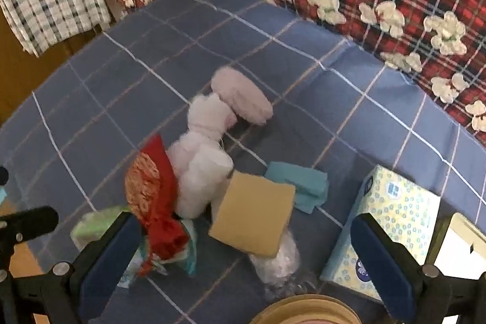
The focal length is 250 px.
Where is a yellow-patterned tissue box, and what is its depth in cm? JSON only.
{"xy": [403, 208], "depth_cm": 21.0}
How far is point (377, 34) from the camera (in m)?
0.34
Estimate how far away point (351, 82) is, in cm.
35.2
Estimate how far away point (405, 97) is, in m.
0.34
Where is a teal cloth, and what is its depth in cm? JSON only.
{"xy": [309, 182], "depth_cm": 26.3}
